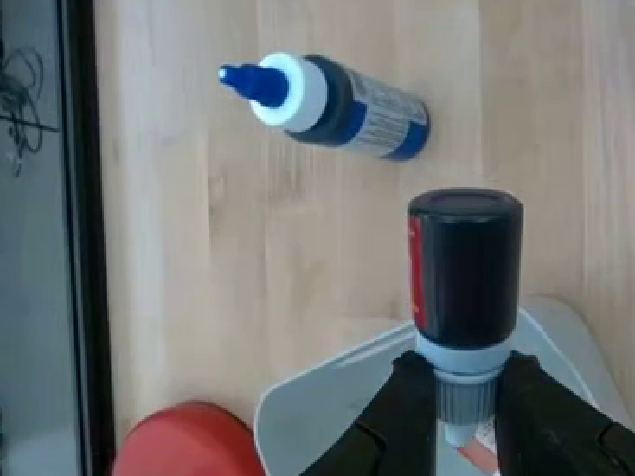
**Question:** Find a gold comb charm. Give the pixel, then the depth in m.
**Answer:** I don't see any gold comb charm in this image.

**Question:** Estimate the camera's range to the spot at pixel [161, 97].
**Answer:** About 0.400m.

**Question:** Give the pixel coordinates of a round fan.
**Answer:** I can't answer that: there isn't a round fan in the photo.

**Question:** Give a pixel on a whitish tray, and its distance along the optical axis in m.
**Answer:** [566, 345], 0.183m

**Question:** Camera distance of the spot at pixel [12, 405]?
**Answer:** About 1.975m.

